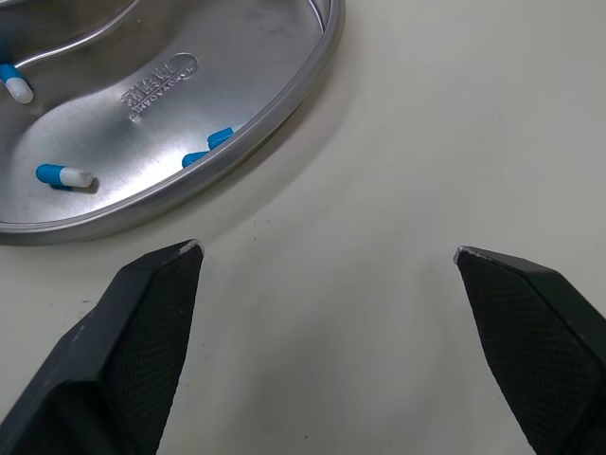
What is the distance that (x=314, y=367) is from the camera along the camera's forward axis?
0.12m

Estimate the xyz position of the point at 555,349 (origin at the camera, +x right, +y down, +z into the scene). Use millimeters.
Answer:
(45, 21, 64)

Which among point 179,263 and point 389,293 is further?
point 389,293

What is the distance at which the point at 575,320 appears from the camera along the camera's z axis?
62 millimetres

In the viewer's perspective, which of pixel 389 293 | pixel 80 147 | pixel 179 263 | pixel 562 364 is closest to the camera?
pixel 562 364

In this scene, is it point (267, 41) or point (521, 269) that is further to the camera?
point (267, 41)

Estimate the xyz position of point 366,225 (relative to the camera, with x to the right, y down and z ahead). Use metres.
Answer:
(0.025, -0.002, 0.138)

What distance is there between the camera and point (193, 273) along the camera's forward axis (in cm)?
9.3

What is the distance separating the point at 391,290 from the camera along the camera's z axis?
0.408 ft

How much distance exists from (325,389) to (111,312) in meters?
0.07

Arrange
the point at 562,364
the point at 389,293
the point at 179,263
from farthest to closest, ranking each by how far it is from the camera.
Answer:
the point at 389,293
the point at 179,263
the point at 562,364

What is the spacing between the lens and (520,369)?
74 millimetres

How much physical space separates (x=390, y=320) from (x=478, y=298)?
0.03 metres

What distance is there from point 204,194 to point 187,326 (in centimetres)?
6.7

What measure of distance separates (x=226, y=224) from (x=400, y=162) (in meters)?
0.07

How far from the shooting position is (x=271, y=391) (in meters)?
0.11

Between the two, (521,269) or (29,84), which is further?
(29,84)

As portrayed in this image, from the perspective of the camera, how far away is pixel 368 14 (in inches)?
6.90

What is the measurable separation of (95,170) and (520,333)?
15.3 cm

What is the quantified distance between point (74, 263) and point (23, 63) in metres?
0.09

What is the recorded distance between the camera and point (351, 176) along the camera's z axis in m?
0.14

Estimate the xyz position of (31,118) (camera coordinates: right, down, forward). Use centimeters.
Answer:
(-11.1, -4.6, 15.0)

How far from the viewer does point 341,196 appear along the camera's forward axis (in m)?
0.14
